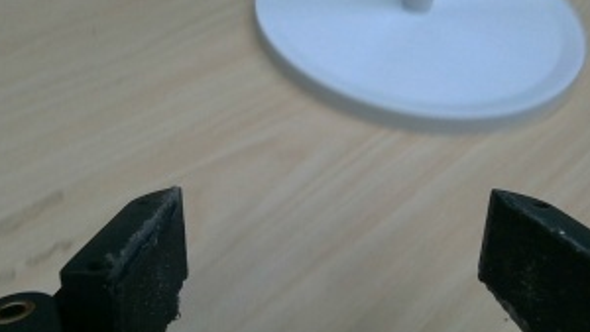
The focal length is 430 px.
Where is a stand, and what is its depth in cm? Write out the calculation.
Location: (421, 36)
Opposite edges: (264, 42), (585, 42)
Span in the image = 585 - 264 = 321 px
Physical span ≈ 19.7 cm
Distance = focal length × physical span / span in the image = 430 × 19.7 / 321 = 26.4 cm
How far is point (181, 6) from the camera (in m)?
0.280
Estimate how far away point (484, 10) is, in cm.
27.5
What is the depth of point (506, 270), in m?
0.090
